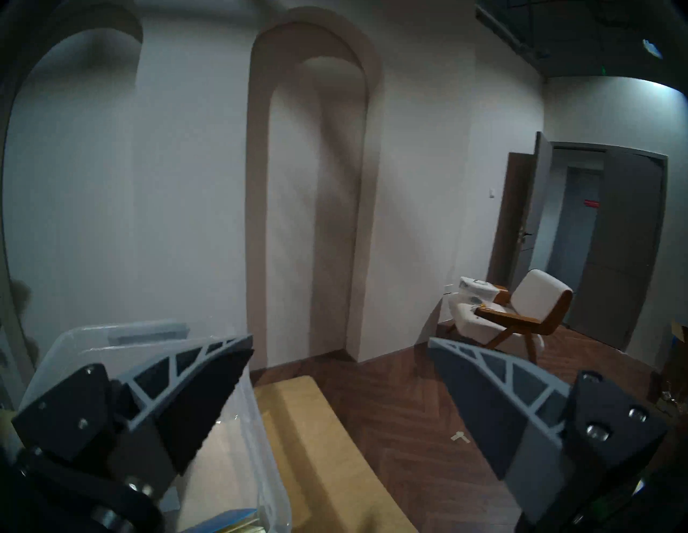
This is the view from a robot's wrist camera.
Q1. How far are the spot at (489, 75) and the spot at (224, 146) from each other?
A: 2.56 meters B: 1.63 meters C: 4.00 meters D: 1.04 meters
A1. A

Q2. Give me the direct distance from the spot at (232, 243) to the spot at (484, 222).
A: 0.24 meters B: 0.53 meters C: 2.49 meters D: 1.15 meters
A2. C

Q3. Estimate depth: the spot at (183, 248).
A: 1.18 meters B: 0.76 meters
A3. A

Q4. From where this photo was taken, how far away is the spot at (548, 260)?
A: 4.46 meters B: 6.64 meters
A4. A

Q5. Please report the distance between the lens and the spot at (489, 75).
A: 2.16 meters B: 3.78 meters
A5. A

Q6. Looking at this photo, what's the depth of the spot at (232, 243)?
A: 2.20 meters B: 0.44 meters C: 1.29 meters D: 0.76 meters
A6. C

